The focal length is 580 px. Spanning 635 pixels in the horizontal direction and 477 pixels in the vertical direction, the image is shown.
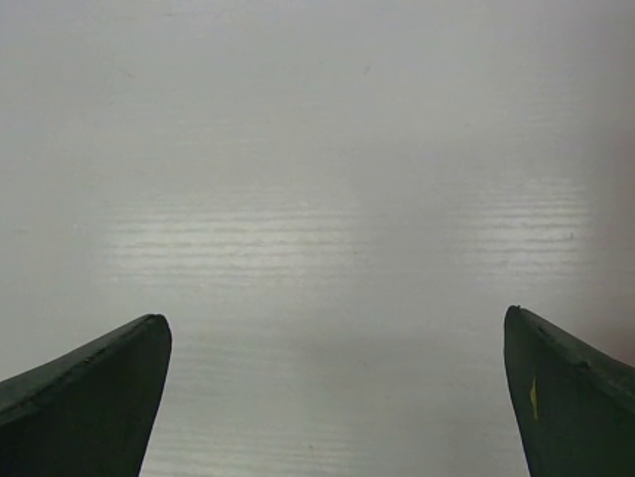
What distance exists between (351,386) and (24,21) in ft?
0.77

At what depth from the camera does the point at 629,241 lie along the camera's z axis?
0.23 meters

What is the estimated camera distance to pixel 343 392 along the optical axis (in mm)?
243

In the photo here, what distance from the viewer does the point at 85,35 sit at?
0.28 metres

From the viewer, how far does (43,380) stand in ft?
0.33

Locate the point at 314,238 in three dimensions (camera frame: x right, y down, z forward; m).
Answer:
(-0.001, 0.000, 0.252)

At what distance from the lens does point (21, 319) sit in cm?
27.2

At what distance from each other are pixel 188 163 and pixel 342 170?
70 millimetres

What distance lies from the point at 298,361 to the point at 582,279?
12.3 centimetres

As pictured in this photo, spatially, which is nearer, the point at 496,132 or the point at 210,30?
the point at 496,132

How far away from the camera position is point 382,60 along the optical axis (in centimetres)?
25.6

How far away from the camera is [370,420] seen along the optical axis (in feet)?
0.79

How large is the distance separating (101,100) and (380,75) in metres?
0.13

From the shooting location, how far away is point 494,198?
0.789 ft

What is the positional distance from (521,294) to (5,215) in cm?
23.7

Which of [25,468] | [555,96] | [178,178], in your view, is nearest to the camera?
[25,468]

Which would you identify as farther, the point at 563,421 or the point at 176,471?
the point at 176,471

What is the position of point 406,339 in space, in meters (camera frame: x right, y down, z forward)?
(0.038, 0.042, 0.241)

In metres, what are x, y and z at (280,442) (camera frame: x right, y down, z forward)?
(-0.015, 0.087, 0.245)

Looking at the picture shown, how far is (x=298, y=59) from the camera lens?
0.26 meters

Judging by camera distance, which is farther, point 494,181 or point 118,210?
point 118,210

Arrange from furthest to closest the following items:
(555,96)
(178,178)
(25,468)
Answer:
(178,178)
(555,96)
(25,468)

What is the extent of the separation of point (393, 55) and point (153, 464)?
0.681ft
